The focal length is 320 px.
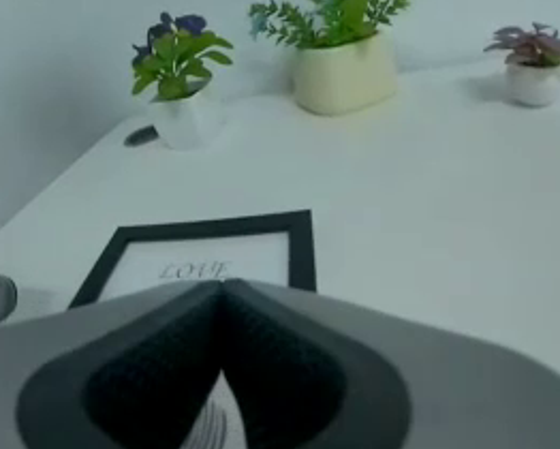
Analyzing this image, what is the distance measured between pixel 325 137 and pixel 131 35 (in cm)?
35.8

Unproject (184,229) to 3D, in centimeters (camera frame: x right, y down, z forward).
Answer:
(-7.0, 0.6, 23.7)

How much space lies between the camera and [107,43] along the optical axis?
420 millimetres

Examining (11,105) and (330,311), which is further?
(11,105)

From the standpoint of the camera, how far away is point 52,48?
1.397 feet

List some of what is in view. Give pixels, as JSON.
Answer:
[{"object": "white table", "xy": [552, 221]}]

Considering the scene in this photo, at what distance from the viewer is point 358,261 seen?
207 millimetres

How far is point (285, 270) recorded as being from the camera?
19.9 cm

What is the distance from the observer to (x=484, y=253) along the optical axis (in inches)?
7.49

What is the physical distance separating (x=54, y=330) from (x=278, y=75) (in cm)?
44.7

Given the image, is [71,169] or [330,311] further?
[71,169]

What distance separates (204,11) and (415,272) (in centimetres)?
42.3

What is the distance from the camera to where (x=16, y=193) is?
69.1 cm

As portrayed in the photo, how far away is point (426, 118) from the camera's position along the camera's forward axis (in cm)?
31.1

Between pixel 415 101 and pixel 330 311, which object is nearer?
pixel 330 311

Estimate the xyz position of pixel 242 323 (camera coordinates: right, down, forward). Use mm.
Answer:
(-11, 31, 105)

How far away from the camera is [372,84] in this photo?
0.34 metres

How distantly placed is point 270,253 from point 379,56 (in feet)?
0.85
